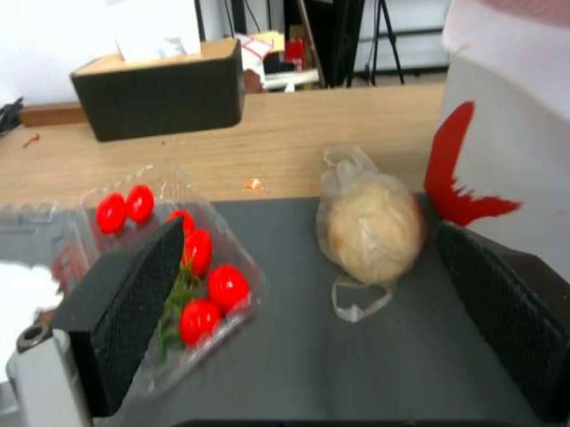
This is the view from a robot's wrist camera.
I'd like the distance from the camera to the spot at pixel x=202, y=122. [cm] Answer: 45.3 centimetres
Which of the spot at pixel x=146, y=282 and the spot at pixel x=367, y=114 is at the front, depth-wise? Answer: The spot at pixel x=146, y=282
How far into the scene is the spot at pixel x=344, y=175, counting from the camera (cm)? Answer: 26.0 centimetres
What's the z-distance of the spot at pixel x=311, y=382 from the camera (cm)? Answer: 20.6 centimetres
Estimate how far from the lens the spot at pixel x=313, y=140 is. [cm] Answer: 41.7 centimetres
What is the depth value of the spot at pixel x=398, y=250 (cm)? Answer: 22.9 centimetres
